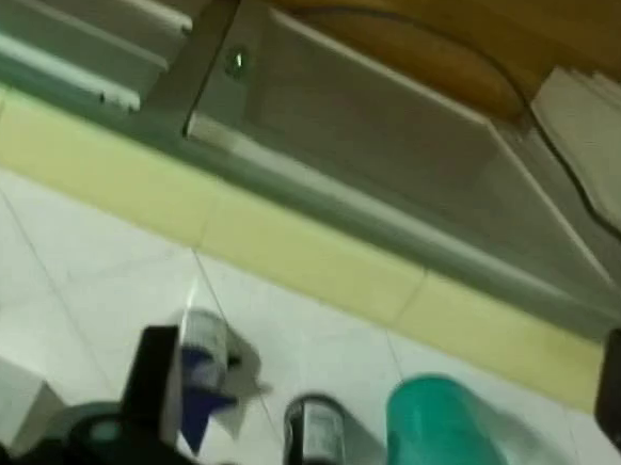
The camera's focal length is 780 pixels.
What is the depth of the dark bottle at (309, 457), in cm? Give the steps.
Physical span ≈ 5.5 cm
Endpoints: (284, 457), (344, 457)
Apparent span = 344 − 284 = 60 px
Distance = focal length × physical span / apparent span = 780 × 5.5 / 60 = 71.5 cm
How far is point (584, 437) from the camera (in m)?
0.795
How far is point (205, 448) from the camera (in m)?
0.820
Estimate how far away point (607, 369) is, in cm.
15.7
